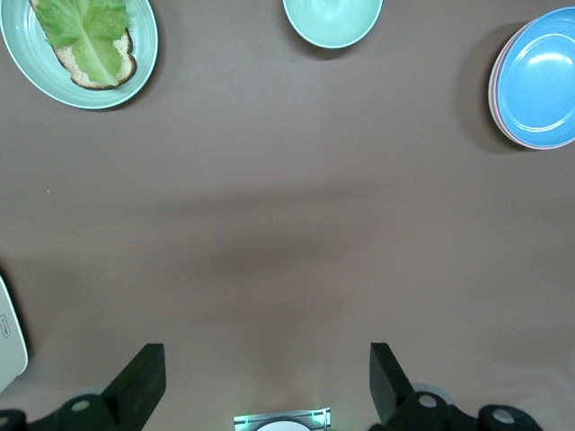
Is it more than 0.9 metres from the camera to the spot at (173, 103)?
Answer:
Nope.
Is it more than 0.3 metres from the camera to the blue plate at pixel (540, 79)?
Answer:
Yep.
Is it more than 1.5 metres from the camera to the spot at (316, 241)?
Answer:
Nope.
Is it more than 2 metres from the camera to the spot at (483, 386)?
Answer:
Nope.
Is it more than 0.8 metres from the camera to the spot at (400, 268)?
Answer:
Nope.
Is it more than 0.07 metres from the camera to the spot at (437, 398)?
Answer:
Yep.
